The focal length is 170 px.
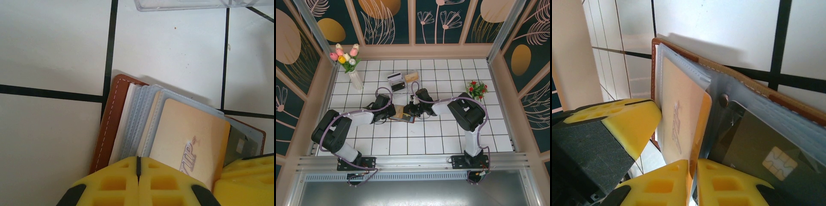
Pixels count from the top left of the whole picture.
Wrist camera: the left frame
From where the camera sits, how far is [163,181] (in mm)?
71

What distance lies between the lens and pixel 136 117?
0.10m

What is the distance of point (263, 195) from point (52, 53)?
0.421 ft

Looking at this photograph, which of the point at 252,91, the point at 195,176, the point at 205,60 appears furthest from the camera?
the point at 252,91

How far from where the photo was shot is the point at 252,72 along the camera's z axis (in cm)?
15.9

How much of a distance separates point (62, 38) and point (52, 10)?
1.4cm

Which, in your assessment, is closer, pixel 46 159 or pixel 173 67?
pixel 46 159

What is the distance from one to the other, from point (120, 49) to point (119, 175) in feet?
0.23

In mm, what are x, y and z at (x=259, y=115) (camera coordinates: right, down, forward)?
(121, 11, 164)

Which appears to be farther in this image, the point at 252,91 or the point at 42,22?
the point at 252,91

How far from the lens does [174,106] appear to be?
0.335 feet

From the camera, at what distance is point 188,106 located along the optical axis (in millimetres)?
106

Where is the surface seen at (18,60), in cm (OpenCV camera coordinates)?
(-5.5, -2.1, 7.9)

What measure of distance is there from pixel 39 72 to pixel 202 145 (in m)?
0.10

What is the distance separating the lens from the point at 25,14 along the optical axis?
0.08 meters

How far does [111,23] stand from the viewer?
0.324 feet

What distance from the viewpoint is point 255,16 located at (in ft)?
0.53
